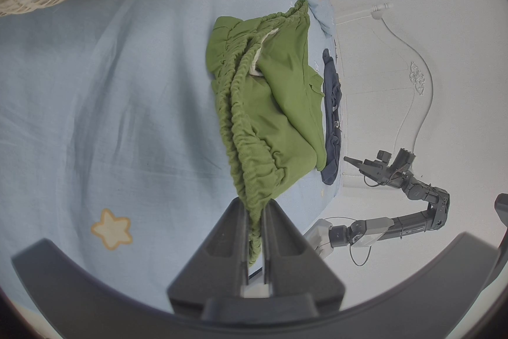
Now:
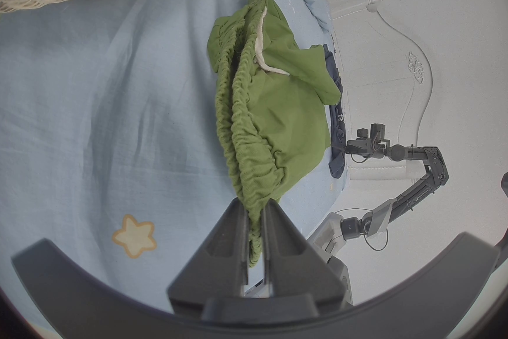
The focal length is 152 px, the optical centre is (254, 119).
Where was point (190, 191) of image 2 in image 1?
[166, 191]
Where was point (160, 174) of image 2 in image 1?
[138, 173]
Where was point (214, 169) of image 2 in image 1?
[192, 172]
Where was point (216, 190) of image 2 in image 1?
[193, 192]
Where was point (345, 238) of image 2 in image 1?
[332, 246]
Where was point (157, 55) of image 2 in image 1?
[141, 57]
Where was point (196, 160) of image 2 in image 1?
[175, 161]
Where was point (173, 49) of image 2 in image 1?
[157, 50]
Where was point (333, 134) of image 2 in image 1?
[328, 140]
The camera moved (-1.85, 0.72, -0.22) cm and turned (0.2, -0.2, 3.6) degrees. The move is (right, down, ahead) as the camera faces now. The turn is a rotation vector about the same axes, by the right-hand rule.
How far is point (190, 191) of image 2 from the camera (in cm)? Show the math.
Match in image 1: (166, 191)
Lens distortion: too large to triangulate
Depth ≈ 12.3 cm
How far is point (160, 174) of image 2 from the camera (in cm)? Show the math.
Match in image 1: (138, 173)
Lens distortion: too large to triangulate
Depth ≈ 10.6 cm
